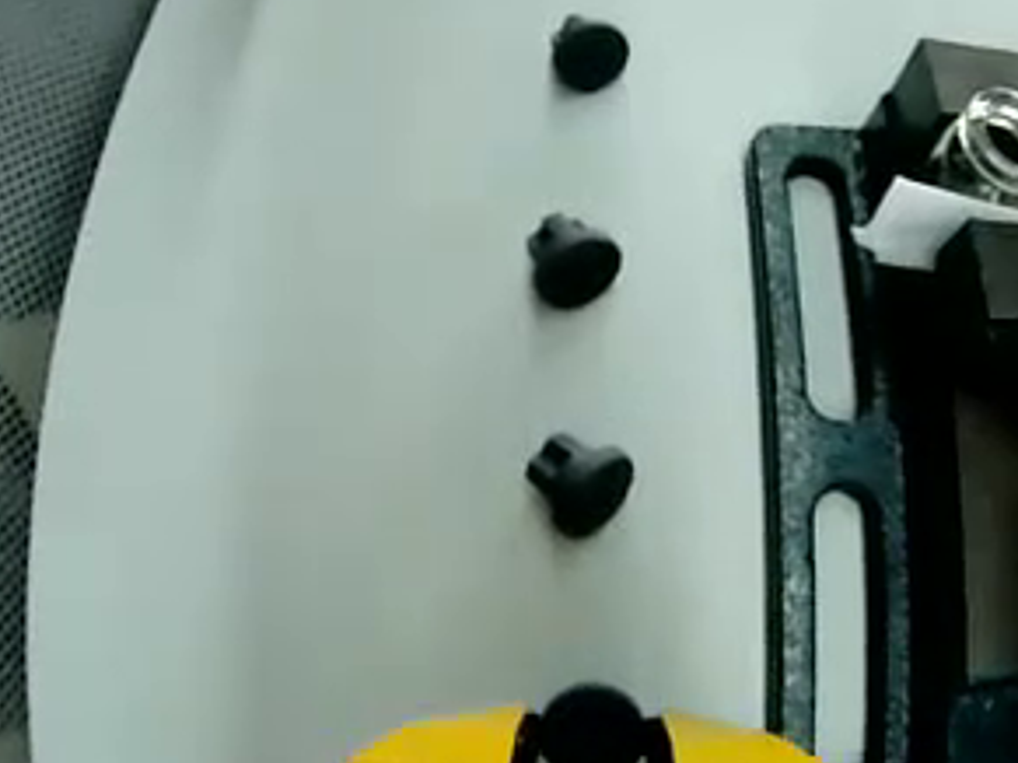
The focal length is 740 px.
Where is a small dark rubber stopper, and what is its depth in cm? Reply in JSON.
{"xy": [585, 481], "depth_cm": 13.1}
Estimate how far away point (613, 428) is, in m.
0.146
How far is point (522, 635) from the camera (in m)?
0.134
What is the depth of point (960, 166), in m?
0.112
